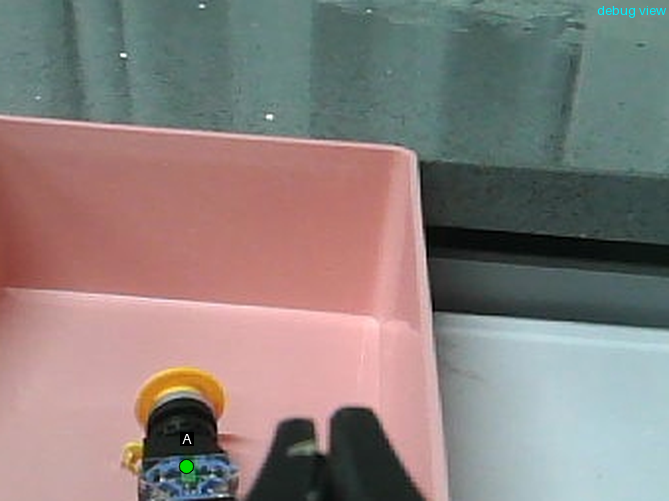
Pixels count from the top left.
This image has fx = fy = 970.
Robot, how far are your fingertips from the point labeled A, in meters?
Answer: Approximately 0.268 metres
